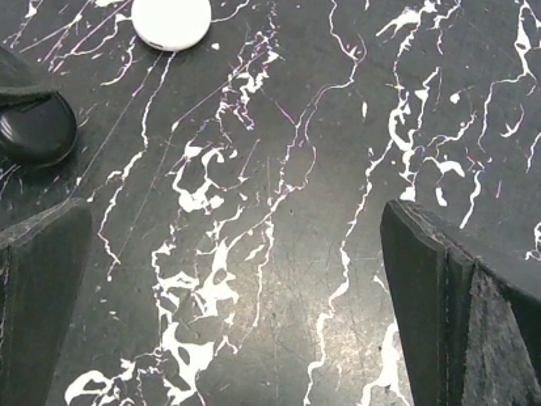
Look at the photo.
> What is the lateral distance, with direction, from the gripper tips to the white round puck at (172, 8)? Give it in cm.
4.5 centimeters left to line up with the white round puck at (172, 8).
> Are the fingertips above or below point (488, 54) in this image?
The fingertips appear below point (488, 54) in the image.
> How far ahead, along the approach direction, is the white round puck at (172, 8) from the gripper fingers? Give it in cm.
It's 18.8 centimeters.
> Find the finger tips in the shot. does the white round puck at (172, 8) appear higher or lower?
In the shot, the white round puck at (172, 8) appears higher than the finger tips.
